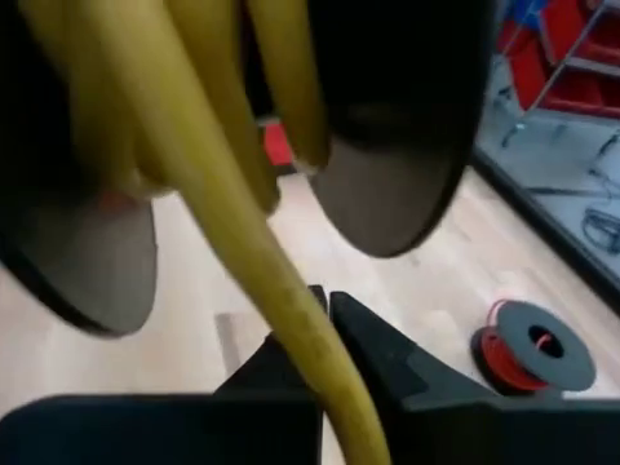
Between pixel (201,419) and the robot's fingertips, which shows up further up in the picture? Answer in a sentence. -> In the picture, the robot's fingertips appear further up.
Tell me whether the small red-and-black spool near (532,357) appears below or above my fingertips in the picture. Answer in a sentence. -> The small red-and-black spool near (532,357) appears below the fingertips in the picture.
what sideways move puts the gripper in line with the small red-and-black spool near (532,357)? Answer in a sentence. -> The side offset from the fingertips to the small red-and-black spool near (532,357) works out to 0.141 meters to the right.
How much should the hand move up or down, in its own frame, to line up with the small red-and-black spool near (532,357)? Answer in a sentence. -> The up/down move of the end effector in its own frame that lines it up with the small red-and-black spool near (532,357) is 0.106 meters down.
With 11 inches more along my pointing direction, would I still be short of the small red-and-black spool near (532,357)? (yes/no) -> No.
